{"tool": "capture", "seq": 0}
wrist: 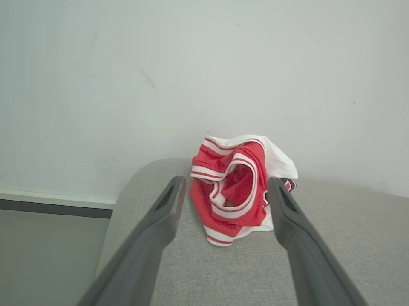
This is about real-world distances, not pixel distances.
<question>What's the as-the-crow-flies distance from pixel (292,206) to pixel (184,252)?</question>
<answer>approximately 188 mm</answer>
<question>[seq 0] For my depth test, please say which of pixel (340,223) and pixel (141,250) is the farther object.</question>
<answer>pixel (340,223)</answer>
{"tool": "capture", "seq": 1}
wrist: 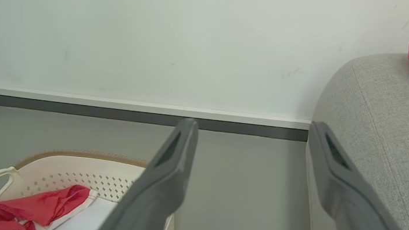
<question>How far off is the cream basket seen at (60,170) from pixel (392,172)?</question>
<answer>approximately 555 mm</answer>
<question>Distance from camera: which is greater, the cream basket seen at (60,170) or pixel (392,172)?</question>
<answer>the cream basket seen at (60,170)</answer>
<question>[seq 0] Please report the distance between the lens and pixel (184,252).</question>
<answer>approximately 233 mm</answer>
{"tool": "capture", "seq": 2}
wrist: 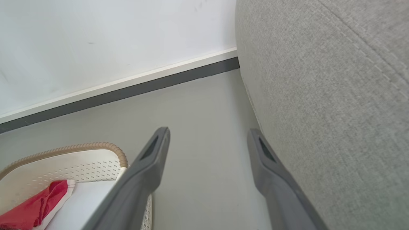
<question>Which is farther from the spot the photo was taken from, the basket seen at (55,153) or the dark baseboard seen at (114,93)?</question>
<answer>the dark baseboard</answer>
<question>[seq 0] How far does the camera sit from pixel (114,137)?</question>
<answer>approximately 520 mm</answer>
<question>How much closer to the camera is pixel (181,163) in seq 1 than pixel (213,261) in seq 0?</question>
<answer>134 mm</answer>
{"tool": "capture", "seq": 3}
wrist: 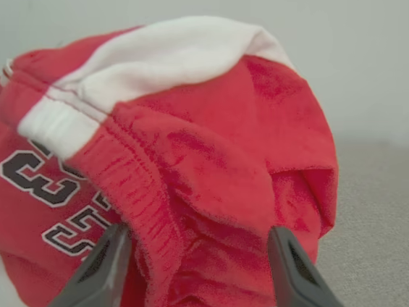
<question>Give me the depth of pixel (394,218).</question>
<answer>approximately 316 mm</answer>
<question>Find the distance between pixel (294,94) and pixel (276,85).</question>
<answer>approximately 8 mm</answer>
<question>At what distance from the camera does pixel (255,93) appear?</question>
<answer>approximately 139 mm</answer>
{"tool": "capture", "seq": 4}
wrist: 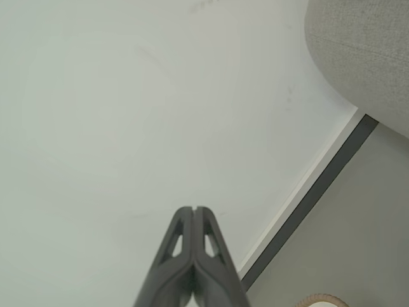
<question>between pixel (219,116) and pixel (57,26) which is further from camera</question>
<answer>pixel (219,116)</answer>
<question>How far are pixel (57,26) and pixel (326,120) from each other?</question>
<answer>approximately 518 mm</answer>
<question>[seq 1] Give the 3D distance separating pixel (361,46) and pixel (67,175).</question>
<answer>approximately 652 mm</answer>
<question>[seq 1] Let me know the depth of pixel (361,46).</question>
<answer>approximately 565 mm</answer>
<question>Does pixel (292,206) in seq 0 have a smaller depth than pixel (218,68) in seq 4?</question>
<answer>yep</answer>
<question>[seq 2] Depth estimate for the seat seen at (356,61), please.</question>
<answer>approximately 112 mm</answer>
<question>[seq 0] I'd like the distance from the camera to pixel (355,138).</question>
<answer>approximately 590 mm</answer>
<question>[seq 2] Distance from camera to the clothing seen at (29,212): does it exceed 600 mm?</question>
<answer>nope</answer>
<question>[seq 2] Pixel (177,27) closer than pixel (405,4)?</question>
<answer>nope</answer>
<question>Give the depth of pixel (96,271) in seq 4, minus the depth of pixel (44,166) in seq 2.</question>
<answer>348 mm</answer>
